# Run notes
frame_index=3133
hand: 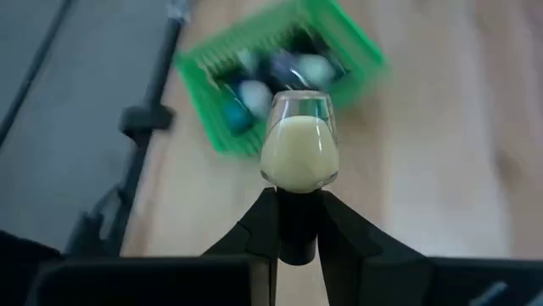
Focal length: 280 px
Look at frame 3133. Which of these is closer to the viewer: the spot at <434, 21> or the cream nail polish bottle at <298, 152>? the cream nail polish bottle at <298, 152>
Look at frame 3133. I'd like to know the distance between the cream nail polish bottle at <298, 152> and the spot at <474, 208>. 20.3cm
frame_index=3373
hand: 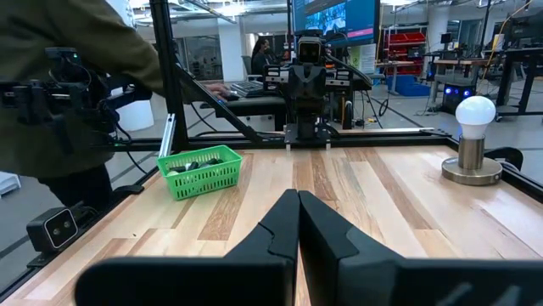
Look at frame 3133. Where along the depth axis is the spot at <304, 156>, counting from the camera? 8.1cm
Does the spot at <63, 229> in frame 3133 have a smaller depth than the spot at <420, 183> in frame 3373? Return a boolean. false
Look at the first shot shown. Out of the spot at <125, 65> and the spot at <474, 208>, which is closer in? the spot at <474, 208>
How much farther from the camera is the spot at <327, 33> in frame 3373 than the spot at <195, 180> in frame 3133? 94.5cm
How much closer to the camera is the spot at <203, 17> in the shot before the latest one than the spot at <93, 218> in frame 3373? 12.3cm
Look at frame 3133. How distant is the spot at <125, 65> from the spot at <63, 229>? 76.8cm
